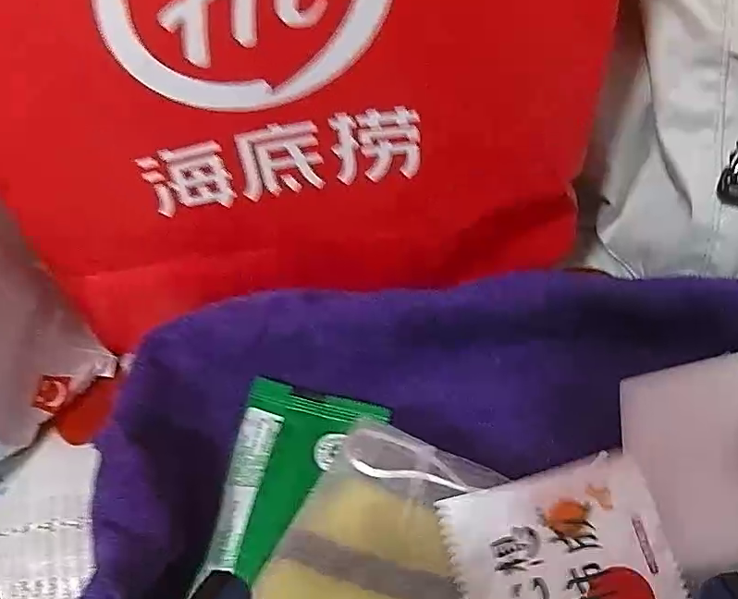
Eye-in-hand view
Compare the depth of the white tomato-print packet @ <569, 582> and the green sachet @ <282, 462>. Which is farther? the green sachet
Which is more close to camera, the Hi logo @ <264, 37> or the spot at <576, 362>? the Hi logo @ <264, 37>
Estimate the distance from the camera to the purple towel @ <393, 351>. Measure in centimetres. 22.0 centimeters
